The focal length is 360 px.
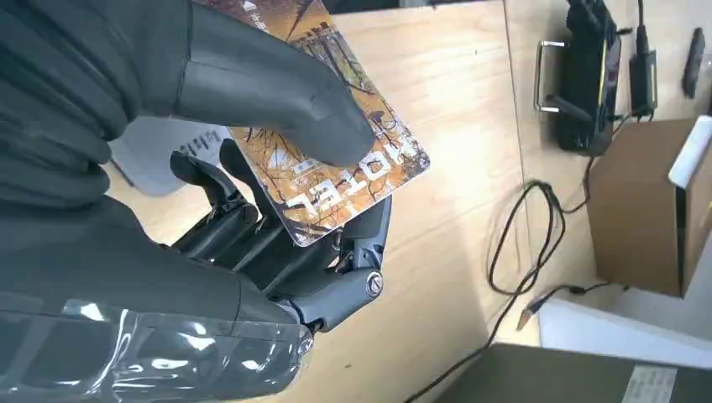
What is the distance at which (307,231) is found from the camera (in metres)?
0.119

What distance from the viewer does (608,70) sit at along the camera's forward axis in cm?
43.6

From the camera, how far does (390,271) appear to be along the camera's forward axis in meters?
0.344

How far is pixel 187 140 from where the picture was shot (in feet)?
0.677

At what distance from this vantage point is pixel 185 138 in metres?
0.206

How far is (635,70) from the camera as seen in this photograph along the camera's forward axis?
0.646 metres

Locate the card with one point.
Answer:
(346, 198)
